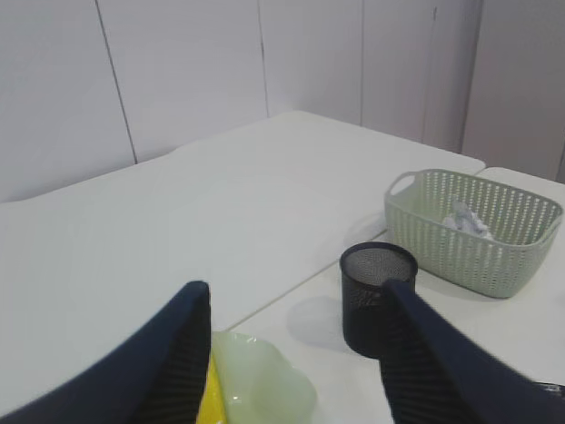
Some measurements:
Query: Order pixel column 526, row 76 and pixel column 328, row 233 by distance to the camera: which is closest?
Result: Pixel column 328, row 233.
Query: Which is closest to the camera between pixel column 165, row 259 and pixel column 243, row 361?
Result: Pixel column 243, row 361.
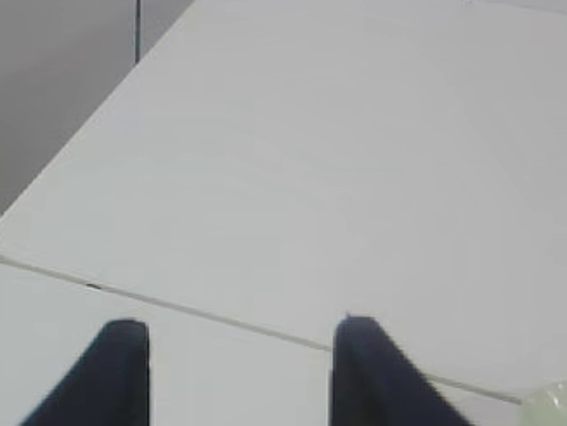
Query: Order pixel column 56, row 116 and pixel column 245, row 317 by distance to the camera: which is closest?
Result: Pixel column 245, row 317.
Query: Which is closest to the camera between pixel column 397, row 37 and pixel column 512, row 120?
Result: Pixel column 512, row 120.
